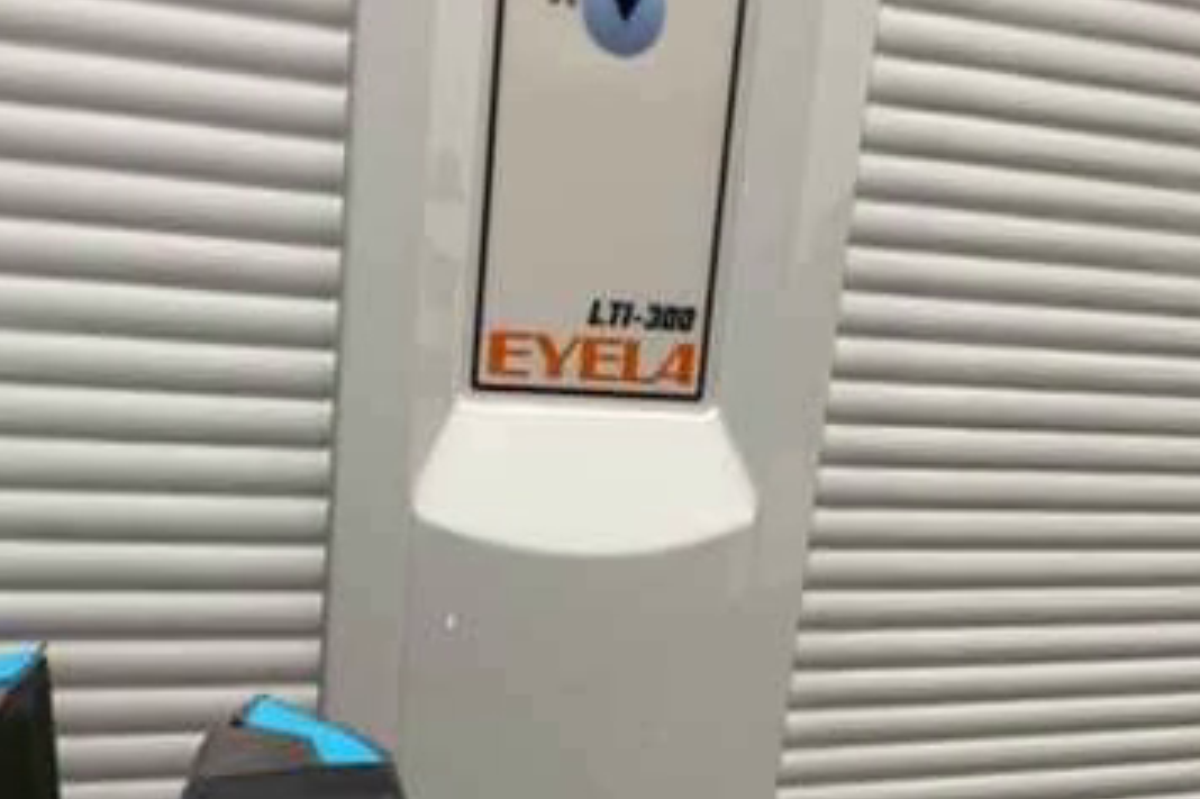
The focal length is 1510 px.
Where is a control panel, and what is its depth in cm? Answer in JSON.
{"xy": [608, 139], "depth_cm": 22.9}
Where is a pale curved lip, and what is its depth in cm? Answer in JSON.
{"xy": [588, 480], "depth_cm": 23.9}
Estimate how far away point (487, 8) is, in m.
0.22
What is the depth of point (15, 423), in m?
0.21
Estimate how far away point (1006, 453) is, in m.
0.27
